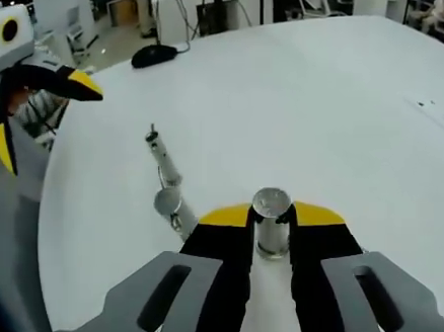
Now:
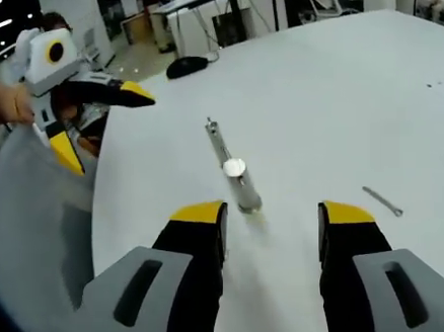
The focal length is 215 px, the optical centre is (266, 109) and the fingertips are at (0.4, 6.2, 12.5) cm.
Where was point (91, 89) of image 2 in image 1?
[41, 76]
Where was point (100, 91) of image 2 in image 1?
[49, 79]
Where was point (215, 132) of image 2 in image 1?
[155, 144]
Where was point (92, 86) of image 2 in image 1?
[43, 72]
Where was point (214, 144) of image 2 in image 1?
[155, 155]
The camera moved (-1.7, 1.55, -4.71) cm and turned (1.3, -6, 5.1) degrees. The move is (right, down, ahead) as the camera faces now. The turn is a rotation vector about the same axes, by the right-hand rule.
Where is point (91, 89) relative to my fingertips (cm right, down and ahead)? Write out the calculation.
Same point in image 1: (41, 76)
Lens distortion: too large to triangulate
Depth by eye ≈ 20.0 cm
Right of the camera ≈ -21.5 cm
Down from the camera ≈ -2.5 cm
Offset = (right, down, depth) - fingertips = (-21.5, -2.5, 20.0) - (0.4, 6.2, 12.5) = (-21.9, -8.7, 7.5) cm
Would the fingertips close on that exact spot? no
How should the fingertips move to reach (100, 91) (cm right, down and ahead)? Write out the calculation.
Same point in image 1: (49, 79)
Lens distortion: too large to triangulate
Depth by eye ≈ 20.4 cm
Right of the camera ≈ -20.0 cm
Down from the camera ≈ -2.2 cm
Offset = (right, down, depth) - fingertips = (-20.0, -2.2, 20.4) - (0.4, 6.2, 12.5) = (-20.4, -8.4, 7.9) cm
Would the fingertips close on that exact spot? no
